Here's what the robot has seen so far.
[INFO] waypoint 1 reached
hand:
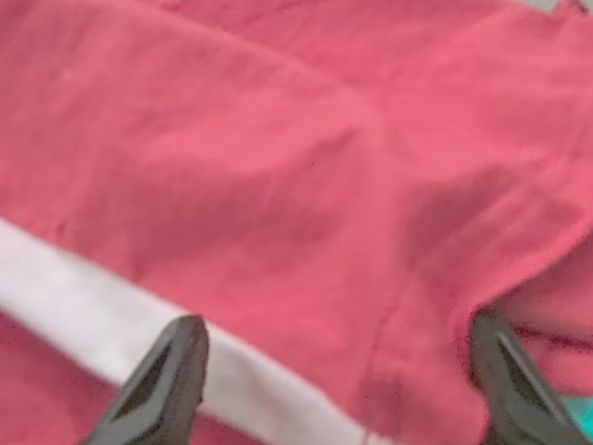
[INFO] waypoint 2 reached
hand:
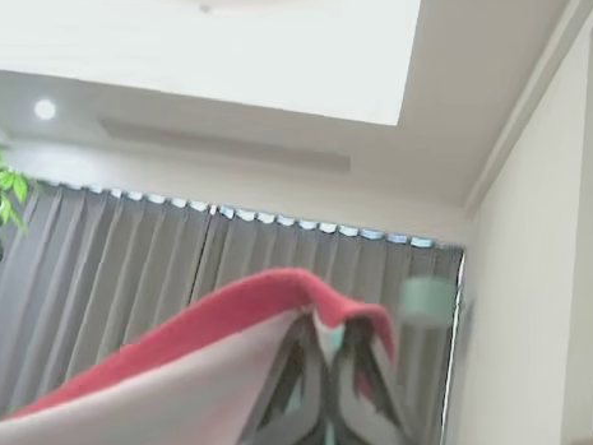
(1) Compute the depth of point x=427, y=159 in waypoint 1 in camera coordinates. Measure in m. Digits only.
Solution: 0.122
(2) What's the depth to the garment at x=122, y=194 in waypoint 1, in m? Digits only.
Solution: 0.134
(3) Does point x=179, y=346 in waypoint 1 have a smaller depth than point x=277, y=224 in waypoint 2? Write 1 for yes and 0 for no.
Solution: 1
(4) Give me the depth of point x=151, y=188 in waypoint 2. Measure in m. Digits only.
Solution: 3.974
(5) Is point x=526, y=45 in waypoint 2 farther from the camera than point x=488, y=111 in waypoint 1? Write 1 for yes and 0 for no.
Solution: 1
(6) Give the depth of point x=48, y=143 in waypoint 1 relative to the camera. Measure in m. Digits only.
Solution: 0.151
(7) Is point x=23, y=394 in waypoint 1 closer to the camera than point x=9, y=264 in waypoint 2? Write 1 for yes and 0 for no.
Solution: 1
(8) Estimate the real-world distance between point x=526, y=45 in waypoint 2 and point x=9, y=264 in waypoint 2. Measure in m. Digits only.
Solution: 3.126
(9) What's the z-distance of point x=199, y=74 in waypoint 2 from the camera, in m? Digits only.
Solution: 3.170
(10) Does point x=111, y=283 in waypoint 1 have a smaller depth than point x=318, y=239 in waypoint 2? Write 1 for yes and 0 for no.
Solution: 1
